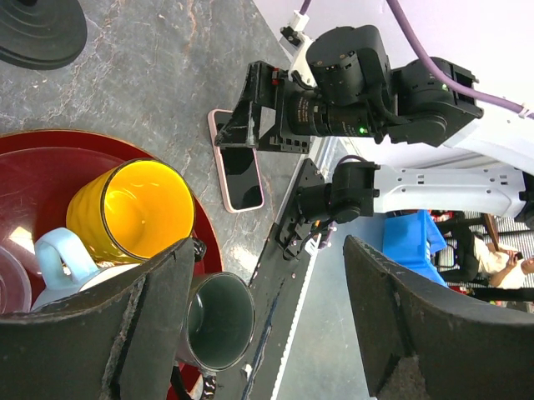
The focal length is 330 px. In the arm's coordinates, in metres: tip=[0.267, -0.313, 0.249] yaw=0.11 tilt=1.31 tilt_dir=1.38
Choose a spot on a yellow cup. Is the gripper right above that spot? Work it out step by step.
Yellow cup: pixel (128, 214)
Where the gripper would land: (78, 272)
Error right in the picture ≈ 0.037 m
Error up in the picture ≈ 0.061 m
Picture right, in the arm's axes = (cos(yaw), sin(yaw)) = (cos(0.11), sin(0.11)) = (0.994, 0.110)
Picture up, in the arm's axes = (-sin(yaw), cos(yaw)) = (-0.110, 0.994)
Move = error right × picture right + error up × picture up = 0.037 × (0.994, 0.110) + 0.061 × (-0.110, 0.994) = (0.030, 0.065) m
Target = tip + move = (0.267, -0.313) + (0.030, 0.065) = (0.297, -0.248) m
Length of the move = √(0.030² + 0.065²) = 0.072 m
Lined up (within 0.02 m)? 0.072 ≥ 0.02, so no
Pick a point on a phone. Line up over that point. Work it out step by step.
Phone: pixel (238, 170)
Where the gripper would land: (78, 272)
Error right in the picture ≈ 0.193 m
Error up in the picture ≈ 0.160 m
Picture right, in the arm's axes = (cos(yaw), sin(yaw)) = (cos(0.11), sin(0.11)) = (0.994, 0.110)
Picture up, in the arm's axes = (-sin(yaw), cos(yaw)) = (-0.110, 0.994)
Move = error right × picture right + error up × picture up = 0.193 × (0.994, 0.110) + 0.160 × (-0.110, 0.994) = (0.174, 0.180) m
Target = tip + move = (0.267, -0.313) + (0.174, 0.180) = (0.441, -0.133) m
Length of the move = √(0.174² + 0.180²) = 0.250 m
Lined up before the move (within 0.02 m)? 0.250 ≥ 0.02, so no
